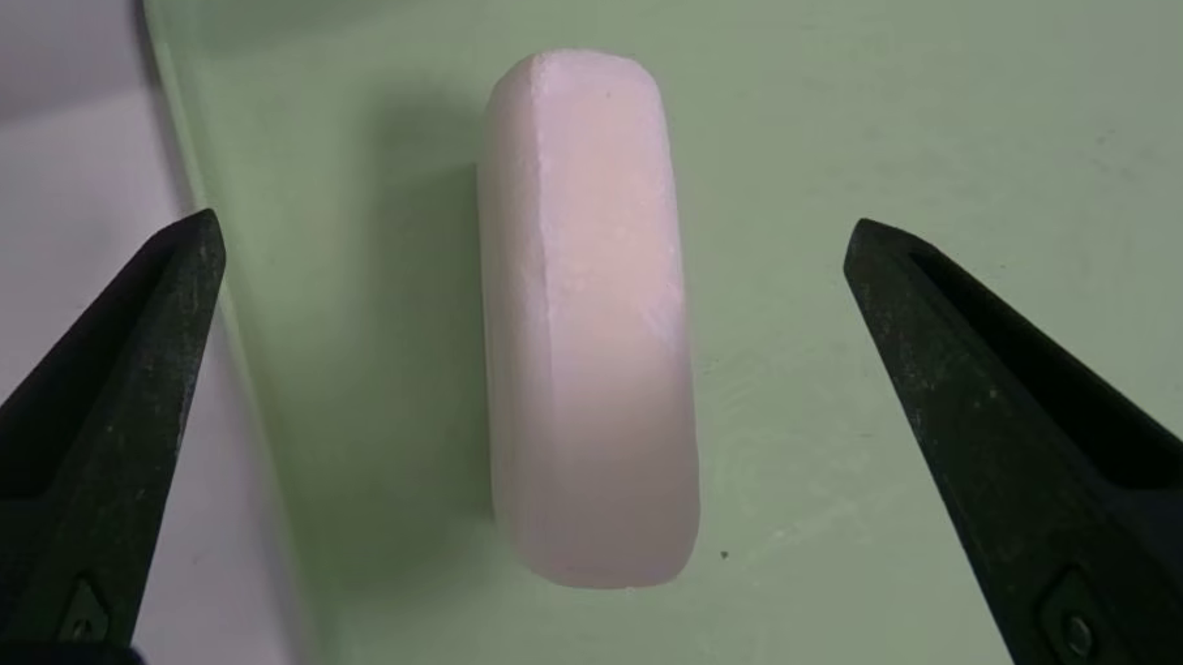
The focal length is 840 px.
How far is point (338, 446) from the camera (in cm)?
18.1
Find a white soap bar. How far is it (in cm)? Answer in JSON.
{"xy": [581, 253], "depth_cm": 13.0}
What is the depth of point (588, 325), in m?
0.128
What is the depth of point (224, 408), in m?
0.183
